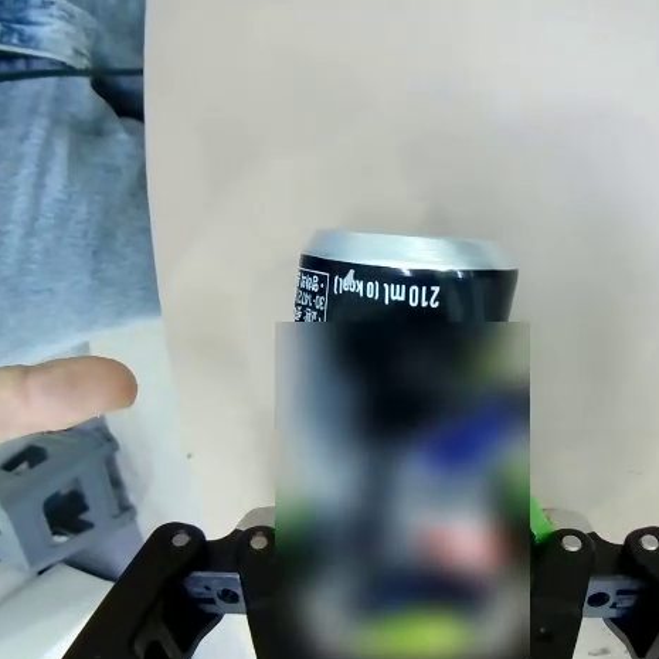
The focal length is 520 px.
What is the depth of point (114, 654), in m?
0.071
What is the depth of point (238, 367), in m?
0.178
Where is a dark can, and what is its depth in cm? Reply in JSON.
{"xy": [357, 275], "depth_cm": 10.3}
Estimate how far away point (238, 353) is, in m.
0.177
